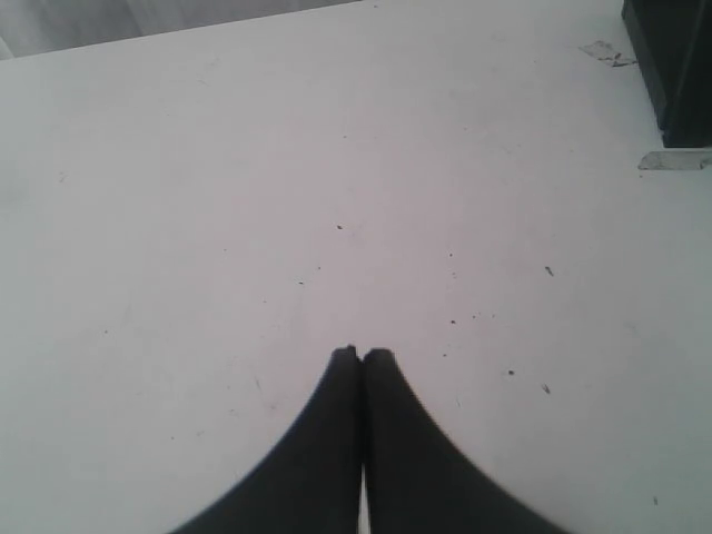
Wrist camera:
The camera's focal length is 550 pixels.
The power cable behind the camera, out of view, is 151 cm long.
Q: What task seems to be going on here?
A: No clear task; the gripper isn't holding anything visible
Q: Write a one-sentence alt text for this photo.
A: A dark two-fingered gripper points over a pale, speckled surface, with part of a dark object at the top right.
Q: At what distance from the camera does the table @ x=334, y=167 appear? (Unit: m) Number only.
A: 0.446
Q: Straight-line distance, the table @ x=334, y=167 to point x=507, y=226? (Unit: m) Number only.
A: 0.151
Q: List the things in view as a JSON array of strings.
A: ["dark gripper fingers", "white scuffed surface", "dark box-like object at the edge"]
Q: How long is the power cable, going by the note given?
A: 151 cm
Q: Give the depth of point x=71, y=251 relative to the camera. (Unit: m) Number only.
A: 0.412
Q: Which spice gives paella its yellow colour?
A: Saffron
